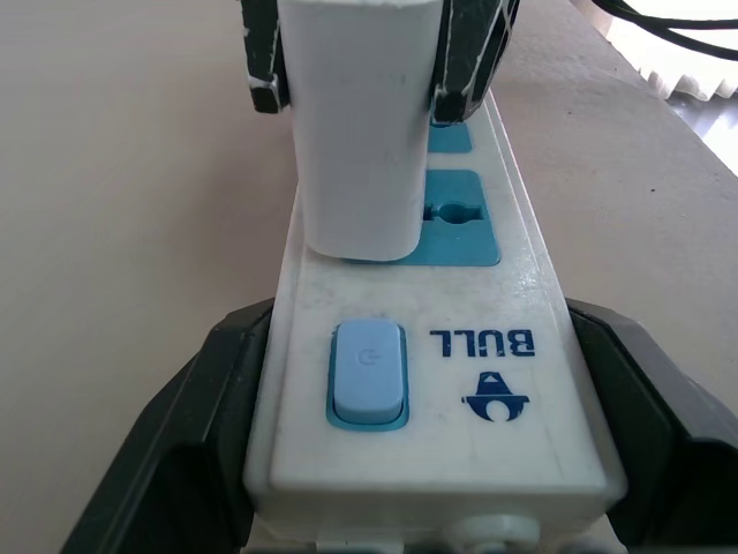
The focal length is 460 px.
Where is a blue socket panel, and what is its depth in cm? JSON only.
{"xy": [462, 224], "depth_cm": 10.6}
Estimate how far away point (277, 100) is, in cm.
6.7
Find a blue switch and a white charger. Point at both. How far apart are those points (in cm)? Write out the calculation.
Blue switch: at (370, 373), depth ≈ 7.6 cm
White charger: at (358, 127), depth ≈ 7.1 cm
Gap across the image ≈ 3.9 cm
Depth gap = 7.6 − 7.1 = 0.5 cm
Straight-line distance = √(gap across the image² + depth gap²) = √(3.9² + 0.5²) = 3.9 cm
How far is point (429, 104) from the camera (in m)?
0.070
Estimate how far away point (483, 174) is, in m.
0.121
